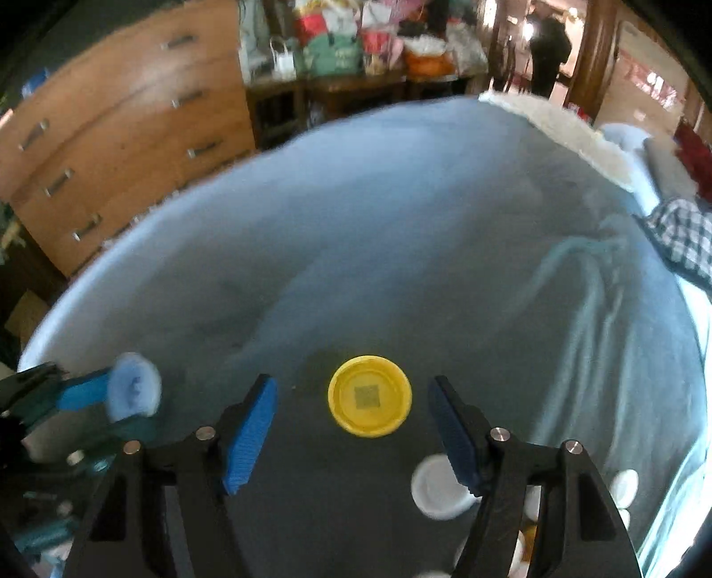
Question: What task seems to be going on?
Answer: Picking up caps

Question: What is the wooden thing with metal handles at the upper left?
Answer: A chest of drawers

Question: Relative to the camera, is the white cap at pixel (434,487) nearer than the yellow cap at pixel (369,395)? Return a boolean.
Answer: true

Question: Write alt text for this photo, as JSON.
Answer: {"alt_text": "A robot gripper with blue pads reaches toward a round yellow cap on a bed covered with a grey-blue sheet, with white caps nearby and a wooden chest of drawers behind."}

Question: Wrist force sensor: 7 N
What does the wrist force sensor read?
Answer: The wrist force sensor reads 7 N.

Question: From where the camera is, is the surface at (466,121) the more distant one compared to the surface at (312,249)? Return a boolean.
Answer: true

